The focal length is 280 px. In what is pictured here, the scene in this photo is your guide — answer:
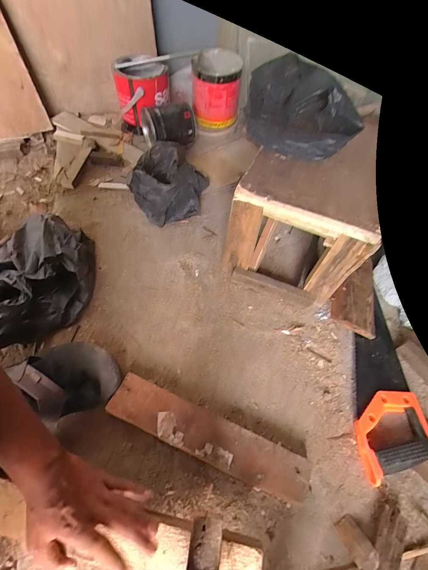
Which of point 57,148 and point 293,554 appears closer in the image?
point 293,554

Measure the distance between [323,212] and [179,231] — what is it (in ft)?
1.164

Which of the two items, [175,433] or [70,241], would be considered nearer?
[175,433]

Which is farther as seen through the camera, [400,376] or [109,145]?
[109,145]

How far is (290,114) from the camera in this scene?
1.754 ft

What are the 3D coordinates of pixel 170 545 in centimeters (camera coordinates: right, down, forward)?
(-5.0, 30.1, 32.4)

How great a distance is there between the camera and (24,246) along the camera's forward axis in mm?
572

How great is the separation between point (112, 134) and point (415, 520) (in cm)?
108.8

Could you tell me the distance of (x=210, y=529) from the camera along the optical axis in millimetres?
308

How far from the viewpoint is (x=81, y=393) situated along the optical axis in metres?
0.422

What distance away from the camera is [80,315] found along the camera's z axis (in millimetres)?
535

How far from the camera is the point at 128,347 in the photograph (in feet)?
1.661

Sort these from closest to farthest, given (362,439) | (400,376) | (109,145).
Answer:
(362,439) < (400,376) < (109,145)

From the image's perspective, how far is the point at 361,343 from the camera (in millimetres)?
542

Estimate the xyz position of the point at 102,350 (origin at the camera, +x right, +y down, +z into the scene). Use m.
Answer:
(-0.186, 0.110, 0.468)

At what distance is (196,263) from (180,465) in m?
0.380

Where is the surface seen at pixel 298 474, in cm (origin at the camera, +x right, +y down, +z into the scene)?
(12.0, 27.1, 40.1)

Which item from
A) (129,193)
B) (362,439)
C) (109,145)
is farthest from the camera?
(109,145)

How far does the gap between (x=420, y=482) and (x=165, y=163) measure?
730mm

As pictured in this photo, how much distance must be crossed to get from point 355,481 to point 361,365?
0.605 ft

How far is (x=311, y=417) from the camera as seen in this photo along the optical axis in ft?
1.530

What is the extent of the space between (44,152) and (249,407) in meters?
0.926

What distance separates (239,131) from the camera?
916mm
